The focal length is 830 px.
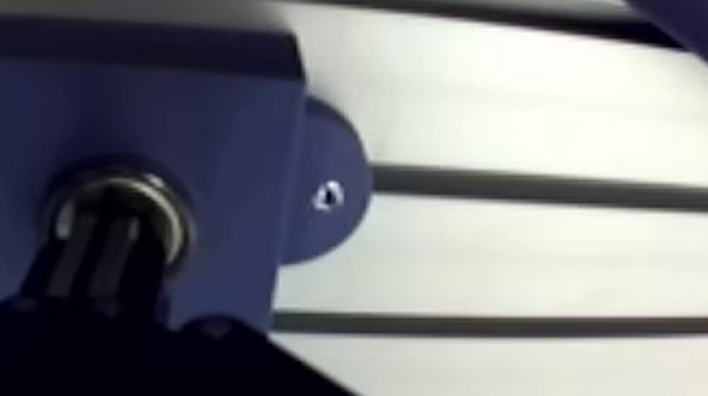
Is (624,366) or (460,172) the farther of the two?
(624,366)

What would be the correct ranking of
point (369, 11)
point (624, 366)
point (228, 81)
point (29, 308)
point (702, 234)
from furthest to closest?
point (624, 366), point (702, 234), point (369, 11), point (228, 81), point (29, 308)

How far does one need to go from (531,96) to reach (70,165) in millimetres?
113

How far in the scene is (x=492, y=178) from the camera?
0.23 m

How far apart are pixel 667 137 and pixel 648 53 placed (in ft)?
0.09

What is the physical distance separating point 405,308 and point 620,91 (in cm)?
8.6

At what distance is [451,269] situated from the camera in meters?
0.23

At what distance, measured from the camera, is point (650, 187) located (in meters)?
0.24

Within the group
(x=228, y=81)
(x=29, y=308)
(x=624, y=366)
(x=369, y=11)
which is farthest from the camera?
(x=624, y=366)

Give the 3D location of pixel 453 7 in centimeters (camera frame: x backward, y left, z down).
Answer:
(-19.7, -2.5, -4.6)

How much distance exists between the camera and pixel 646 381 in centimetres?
27.7

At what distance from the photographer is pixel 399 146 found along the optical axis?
209mm

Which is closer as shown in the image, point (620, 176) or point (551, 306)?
point (620, 176)

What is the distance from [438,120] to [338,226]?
3.6cm

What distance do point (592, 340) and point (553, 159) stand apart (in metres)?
0.07

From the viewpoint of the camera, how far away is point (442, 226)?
225 mm

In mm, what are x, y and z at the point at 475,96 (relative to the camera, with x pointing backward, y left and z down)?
(-205, -30, -25)

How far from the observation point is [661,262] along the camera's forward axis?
24.6 cm

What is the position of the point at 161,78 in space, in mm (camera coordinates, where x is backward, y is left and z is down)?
(-164, 39, -24)

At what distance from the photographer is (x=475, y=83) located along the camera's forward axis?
0.664ft

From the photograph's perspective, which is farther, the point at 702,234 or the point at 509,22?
the point at 702,234

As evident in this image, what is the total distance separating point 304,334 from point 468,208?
6.1 centimetres

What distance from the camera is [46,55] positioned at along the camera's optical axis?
159mm
